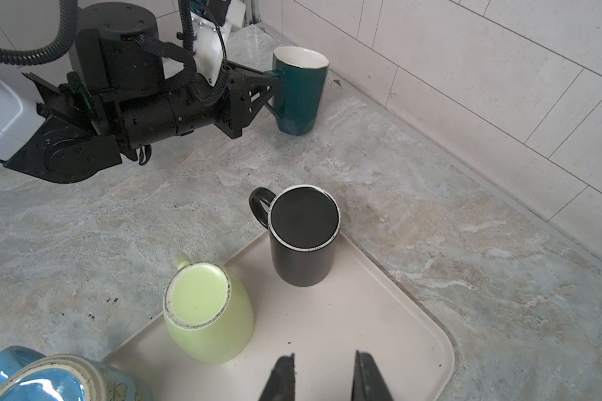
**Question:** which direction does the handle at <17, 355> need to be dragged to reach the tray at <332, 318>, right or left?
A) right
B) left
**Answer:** A)

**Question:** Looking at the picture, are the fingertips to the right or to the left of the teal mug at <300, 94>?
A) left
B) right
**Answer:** B)

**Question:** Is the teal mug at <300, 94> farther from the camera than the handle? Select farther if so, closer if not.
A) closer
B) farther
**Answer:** B)

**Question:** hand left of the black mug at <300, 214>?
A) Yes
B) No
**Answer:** B)

